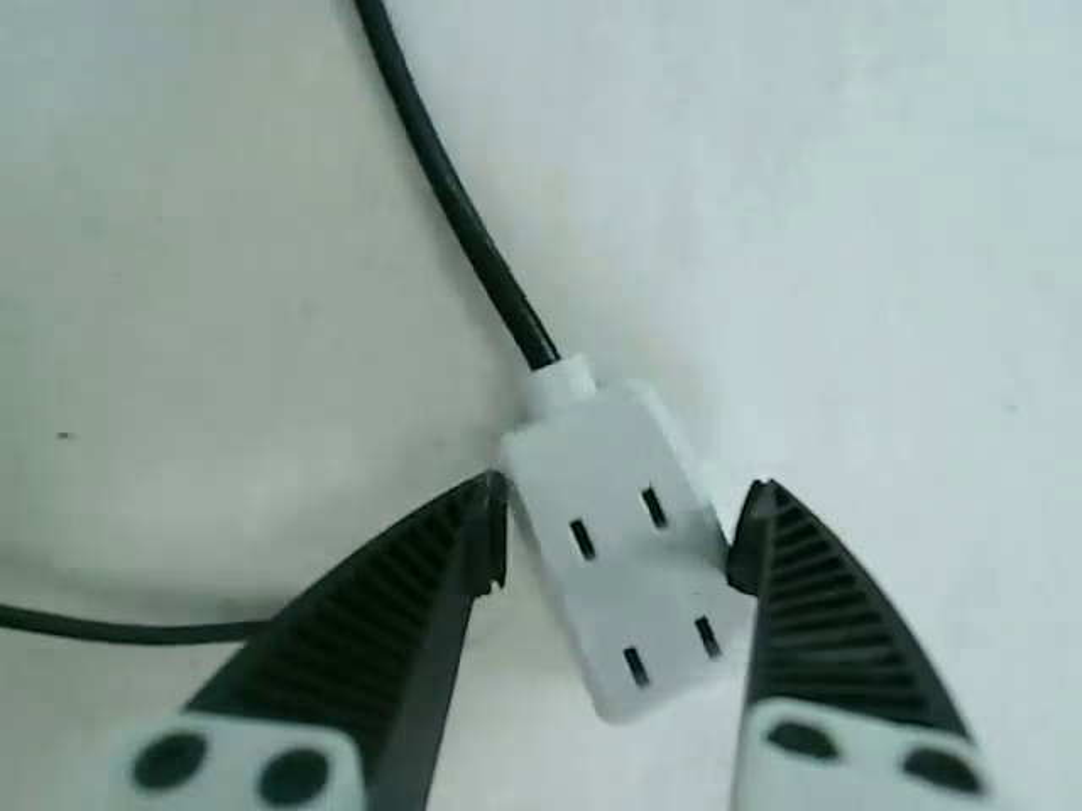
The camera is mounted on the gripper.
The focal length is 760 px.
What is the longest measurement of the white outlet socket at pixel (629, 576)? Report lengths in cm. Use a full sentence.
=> At its longest, the white outlet socket at pixel (629, 576) measures roughly 5.7 cm.
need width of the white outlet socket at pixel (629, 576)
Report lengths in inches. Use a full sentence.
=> The width across the white outlet socket at pixel (629, 576) works out to 1.2 in.
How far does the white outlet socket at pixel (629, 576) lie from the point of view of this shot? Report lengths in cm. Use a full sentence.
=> The white outlet socket at pixel (629, 576) has a depth from the camera of 12.4 cm.
